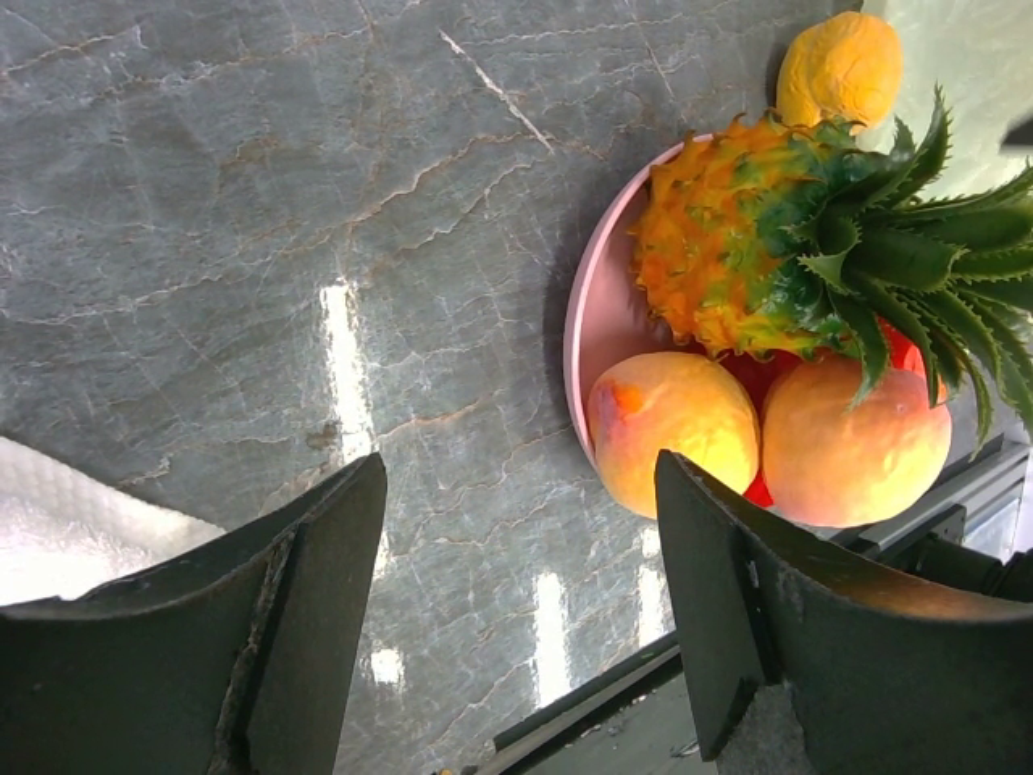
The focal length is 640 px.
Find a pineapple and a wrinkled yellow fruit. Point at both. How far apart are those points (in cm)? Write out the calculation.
Pineapple: at (794, 241), depth ≈ 21.9 cm
Wrinkled yellow fruit: at (844, 63), depth ≈ 31.9 cm
Offset in the image plane ≈ 13.4 cm
Depth offset = 31.9 - 21.9 = 10.0 cm
Distance = √(offset in the image plane² + depth offset²) = √(13.4² + 10.0²) = 16.7 cm
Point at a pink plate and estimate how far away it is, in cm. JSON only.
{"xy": [610, 330], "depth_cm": 31.1}
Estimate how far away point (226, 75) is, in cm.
20.1
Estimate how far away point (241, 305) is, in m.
0.22
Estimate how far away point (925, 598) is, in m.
0.07
